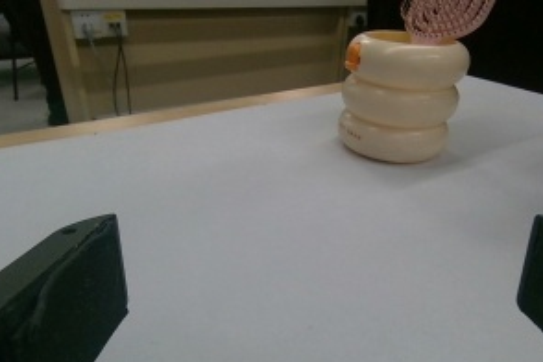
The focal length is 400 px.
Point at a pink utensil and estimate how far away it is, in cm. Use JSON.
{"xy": [440, 21], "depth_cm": 32.6}
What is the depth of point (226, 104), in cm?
54.7
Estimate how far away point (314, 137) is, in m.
0.40
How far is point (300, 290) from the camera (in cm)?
21.6
